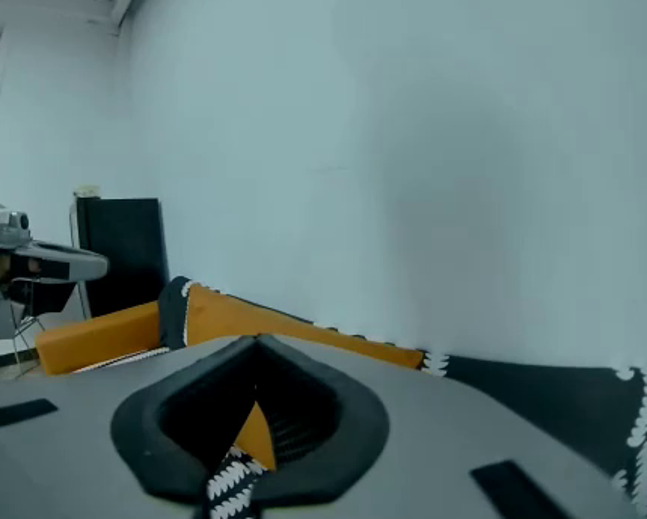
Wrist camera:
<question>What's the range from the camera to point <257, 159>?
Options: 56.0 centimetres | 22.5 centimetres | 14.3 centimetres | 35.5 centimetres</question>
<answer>56.0 centimetres</answer>
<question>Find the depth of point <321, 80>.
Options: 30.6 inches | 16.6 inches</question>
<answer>16.6 inches</answer>
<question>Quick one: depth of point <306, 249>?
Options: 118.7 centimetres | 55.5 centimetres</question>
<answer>55.5 centimetres</answer>
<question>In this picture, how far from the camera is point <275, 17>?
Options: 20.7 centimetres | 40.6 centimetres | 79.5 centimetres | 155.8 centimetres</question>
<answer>40.6 centimetres</answer>
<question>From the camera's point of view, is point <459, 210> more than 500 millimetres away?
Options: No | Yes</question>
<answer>No</answer>
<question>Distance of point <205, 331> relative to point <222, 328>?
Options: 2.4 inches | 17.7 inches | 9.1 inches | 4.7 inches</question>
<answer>2.4 inches</answer>
